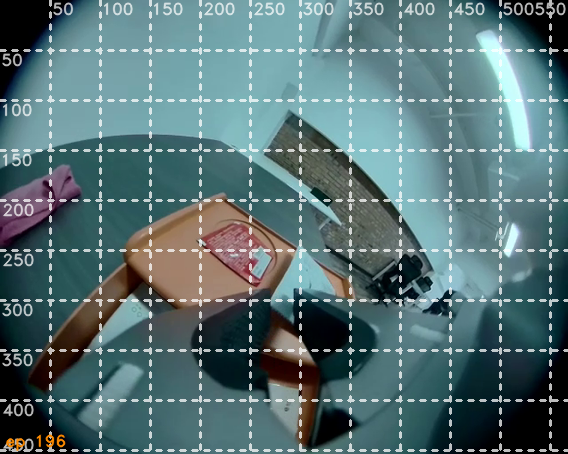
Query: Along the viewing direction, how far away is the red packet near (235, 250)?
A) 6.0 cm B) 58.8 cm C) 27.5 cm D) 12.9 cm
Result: D) 12.9 cm
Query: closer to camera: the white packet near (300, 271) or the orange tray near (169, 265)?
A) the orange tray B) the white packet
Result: A) the orange tray
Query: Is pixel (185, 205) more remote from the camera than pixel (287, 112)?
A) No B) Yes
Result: A) No
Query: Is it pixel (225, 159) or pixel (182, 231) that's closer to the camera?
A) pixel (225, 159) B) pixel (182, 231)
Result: B) pixel (182, 231)
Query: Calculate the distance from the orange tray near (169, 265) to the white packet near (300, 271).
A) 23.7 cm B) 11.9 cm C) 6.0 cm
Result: B) 11.9 cm
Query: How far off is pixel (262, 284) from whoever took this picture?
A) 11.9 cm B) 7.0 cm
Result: A) 11.9 cm
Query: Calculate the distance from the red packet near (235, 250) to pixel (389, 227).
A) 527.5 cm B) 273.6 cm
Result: B) 273.6 cm
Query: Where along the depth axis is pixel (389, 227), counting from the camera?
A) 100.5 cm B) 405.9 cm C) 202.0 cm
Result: C) 202.0 cm
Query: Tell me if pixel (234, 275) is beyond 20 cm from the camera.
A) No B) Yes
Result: A) No
